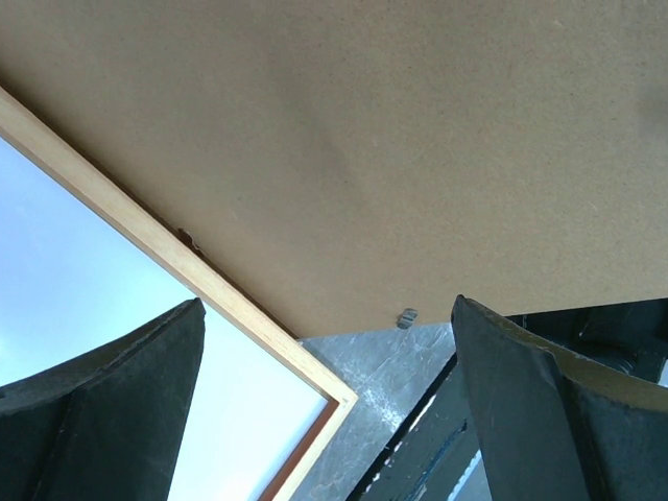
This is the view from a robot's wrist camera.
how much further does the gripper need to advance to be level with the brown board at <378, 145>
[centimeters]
6.4 cm
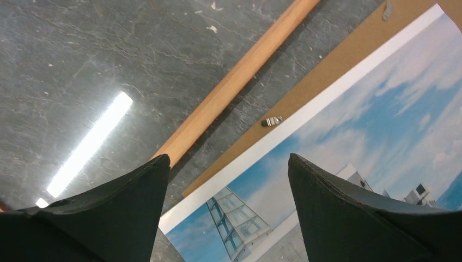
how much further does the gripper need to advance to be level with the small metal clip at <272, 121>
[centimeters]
7.5 cm
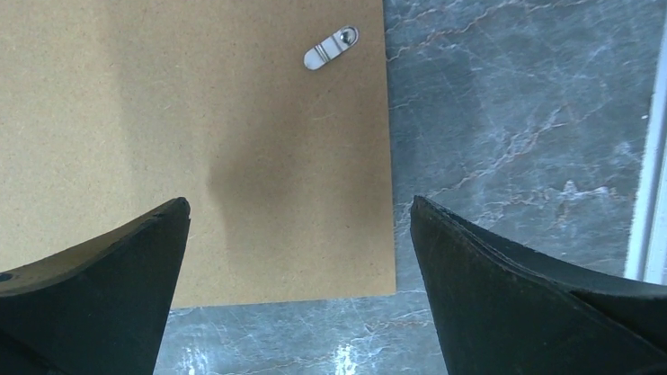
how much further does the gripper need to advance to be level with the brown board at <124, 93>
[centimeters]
4.1 cm
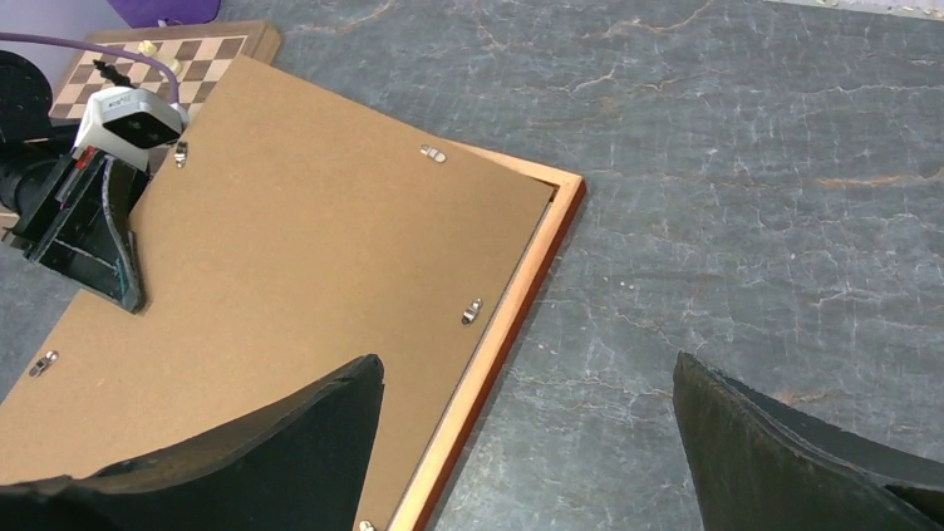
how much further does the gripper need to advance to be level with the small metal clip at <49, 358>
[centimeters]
14.4 cm
